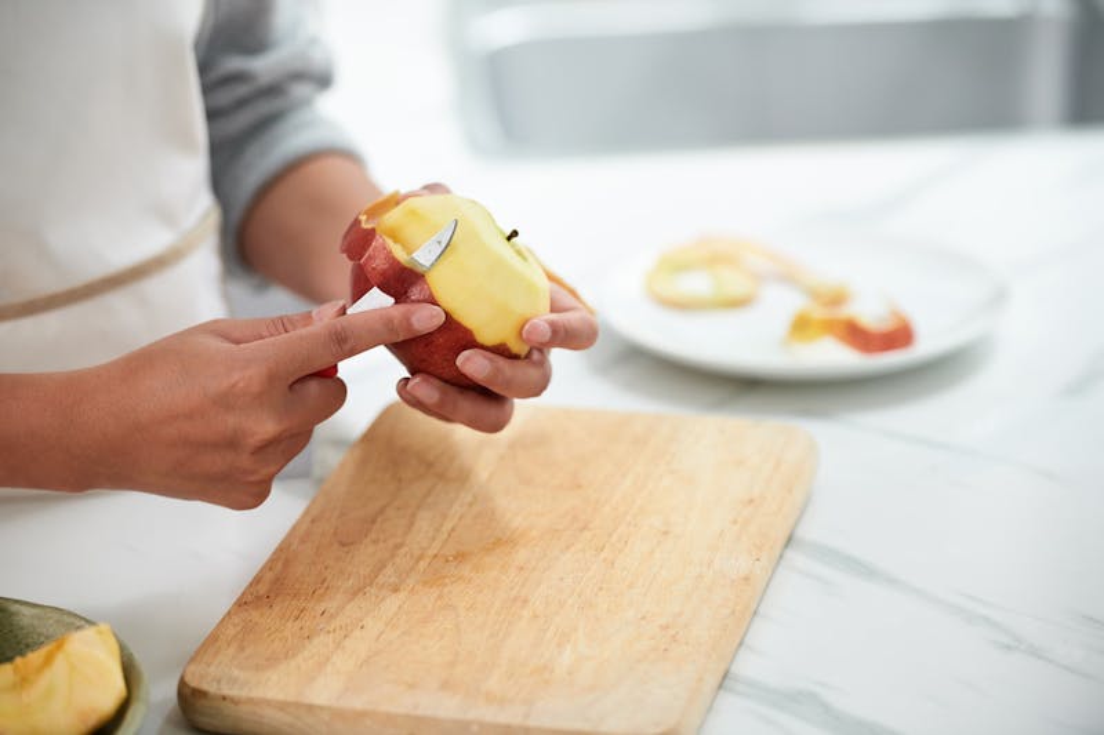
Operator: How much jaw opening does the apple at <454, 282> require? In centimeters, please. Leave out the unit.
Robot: 7.2
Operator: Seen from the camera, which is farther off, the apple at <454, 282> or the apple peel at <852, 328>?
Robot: apple peel
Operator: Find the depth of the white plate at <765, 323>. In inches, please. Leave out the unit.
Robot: 42.3
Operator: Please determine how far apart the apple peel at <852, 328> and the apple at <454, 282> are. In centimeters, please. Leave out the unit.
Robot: 27.5
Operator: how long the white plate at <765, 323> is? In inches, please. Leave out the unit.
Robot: 8.5
